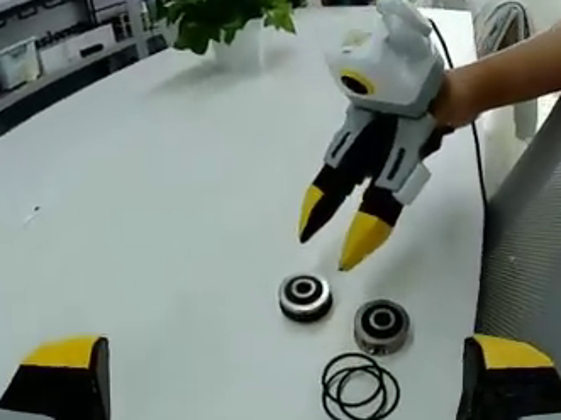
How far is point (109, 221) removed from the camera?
0.429 meters

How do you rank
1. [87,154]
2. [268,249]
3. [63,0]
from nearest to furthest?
[268,249]
[87,154]
[63,0]

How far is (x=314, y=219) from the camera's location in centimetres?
30.8

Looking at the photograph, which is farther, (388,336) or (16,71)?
(16,71)

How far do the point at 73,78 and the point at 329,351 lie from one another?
2.838 meters

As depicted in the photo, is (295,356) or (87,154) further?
(87,154)

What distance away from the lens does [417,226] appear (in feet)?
1.155

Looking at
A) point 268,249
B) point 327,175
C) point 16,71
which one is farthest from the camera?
point 16,71

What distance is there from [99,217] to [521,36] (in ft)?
3.531

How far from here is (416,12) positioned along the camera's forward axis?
0.204 meters

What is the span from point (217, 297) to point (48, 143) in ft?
2.122

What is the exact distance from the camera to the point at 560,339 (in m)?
0.182

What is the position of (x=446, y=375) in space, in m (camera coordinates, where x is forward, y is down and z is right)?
(0.225, 0.125, 0.119)

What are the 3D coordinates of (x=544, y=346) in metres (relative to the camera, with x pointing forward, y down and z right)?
(0.192, 0.103, 0.186)

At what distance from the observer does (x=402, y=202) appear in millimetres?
256

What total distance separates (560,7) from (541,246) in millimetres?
5739

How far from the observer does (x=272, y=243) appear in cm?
36.5

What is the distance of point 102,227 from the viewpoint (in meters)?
0.418

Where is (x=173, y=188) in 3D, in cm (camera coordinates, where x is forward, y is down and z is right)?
(46.9, -2.7, -14.4)

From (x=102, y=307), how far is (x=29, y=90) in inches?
80.63

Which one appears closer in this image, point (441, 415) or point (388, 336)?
point (441, 415)

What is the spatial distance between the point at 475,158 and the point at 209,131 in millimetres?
425

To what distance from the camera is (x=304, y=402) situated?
230 mm
